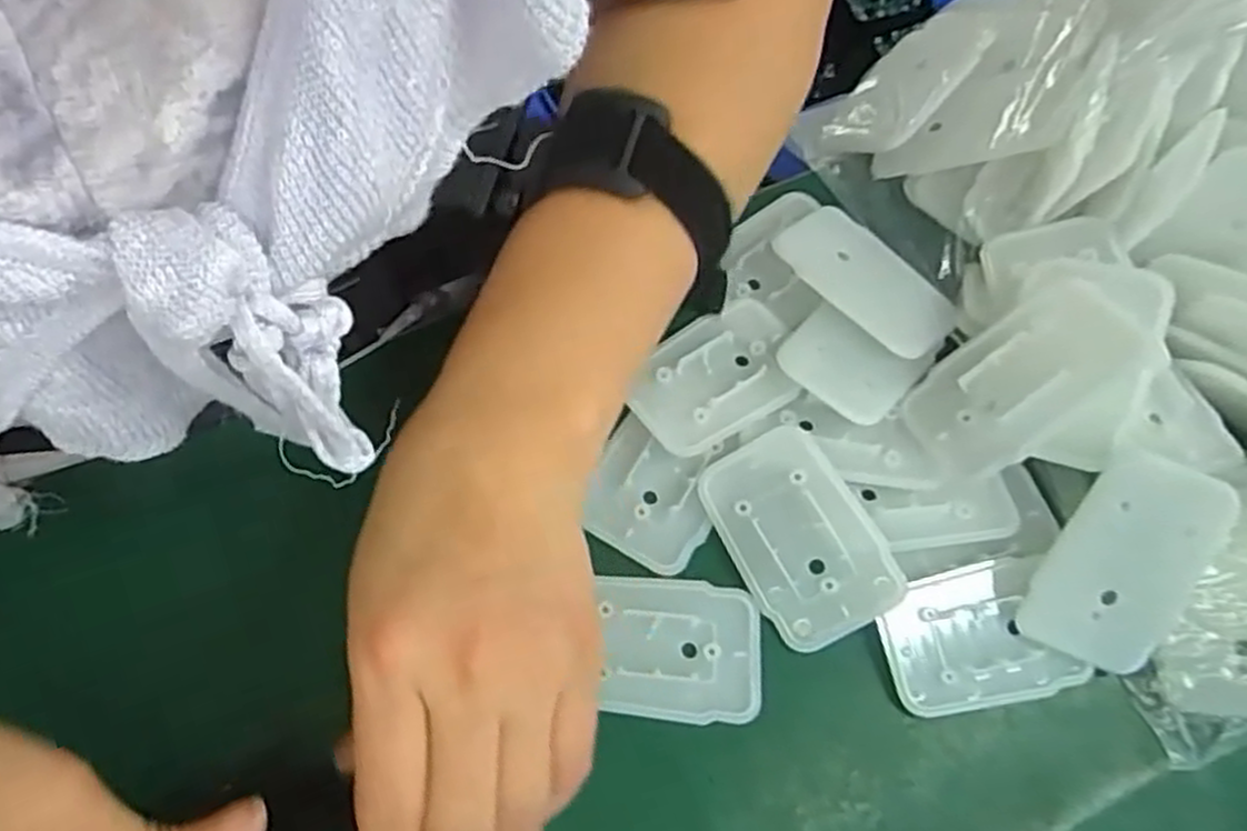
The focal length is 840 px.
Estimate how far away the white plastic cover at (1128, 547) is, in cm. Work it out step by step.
Edge pixels: (1185, 465), (1072, 656)
Real span ≈ 7.0 cm
Apparent span = sqrt((1185 - 1072)^2 + (656 - 465)^2) = 222 px
Depth = focal length * real span / apparent span = 840 * 7.0 / 222 = 26.5 cm
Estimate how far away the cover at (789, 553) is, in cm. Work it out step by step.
Edge pixels: (746, 444), (853, 632)
Real span ≈ 7.3 cm
Apparent span = sqrt((853 - 746)^2 + (632 - 444)^2) = 216 px
Depth = focal length * real span / apparent span = 840 * 7.3 / 216 = 28.4 cm
